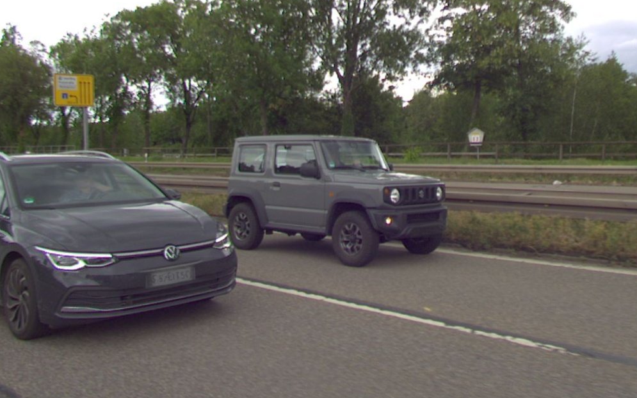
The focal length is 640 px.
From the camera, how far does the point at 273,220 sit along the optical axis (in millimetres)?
9210

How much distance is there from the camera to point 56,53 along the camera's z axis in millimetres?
72621

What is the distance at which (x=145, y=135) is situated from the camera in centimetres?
6218

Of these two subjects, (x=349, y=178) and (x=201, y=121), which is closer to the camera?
(x=349, y=178)

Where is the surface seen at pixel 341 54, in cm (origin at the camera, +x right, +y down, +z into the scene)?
(140, -833, 3747)

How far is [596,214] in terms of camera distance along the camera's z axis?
864 cm

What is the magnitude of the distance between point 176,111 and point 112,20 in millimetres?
11749

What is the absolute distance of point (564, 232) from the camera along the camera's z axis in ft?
29.5

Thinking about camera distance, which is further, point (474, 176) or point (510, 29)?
point (510, 29)

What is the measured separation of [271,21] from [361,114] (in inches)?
583

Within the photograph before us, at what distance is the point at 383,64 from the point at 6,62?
46.8m

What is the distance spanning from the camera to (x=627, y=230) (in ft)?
26.4

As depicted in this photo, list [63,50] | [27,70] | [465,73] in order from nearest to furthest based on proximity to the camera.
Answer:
1. [465,73]
2. [27,70]
3. [63,50]

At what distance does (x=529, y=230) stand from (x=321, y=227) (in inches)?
117

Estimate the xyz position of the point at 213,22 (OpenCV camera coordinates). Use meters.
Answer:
(-5.95, -9.86, 36.57)

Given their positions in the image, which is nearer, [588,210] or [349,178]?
[588,210]

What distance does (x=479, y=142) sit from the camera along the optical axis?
3354cm

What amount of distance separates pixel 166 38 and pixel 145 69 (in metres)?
2.99

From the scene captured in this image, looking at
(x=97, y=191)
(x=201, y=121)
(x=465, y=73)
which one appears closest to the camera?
(x=97, y=191)

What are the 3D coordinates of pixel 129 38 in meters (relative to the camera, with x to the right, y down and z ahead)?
(-16.94, -14.16, 58.50)

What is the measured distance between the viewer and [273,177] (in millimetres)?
9319

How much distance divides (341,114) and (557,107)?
19.5 meters

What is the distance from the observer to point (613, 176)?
23691 mm
